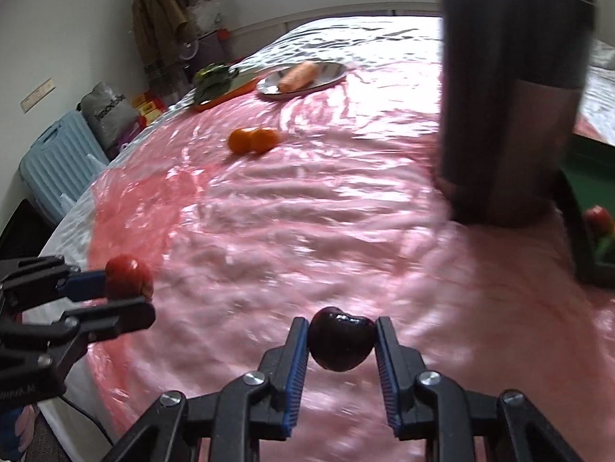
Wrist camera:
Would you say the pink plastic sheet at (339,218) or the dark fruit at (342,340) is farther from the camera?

the pink plastic sheet

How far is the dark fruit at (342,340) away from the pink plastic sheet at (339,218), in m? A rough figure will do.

about 0.15m

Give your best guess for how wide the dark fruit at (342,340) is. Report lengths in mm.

about 28mm

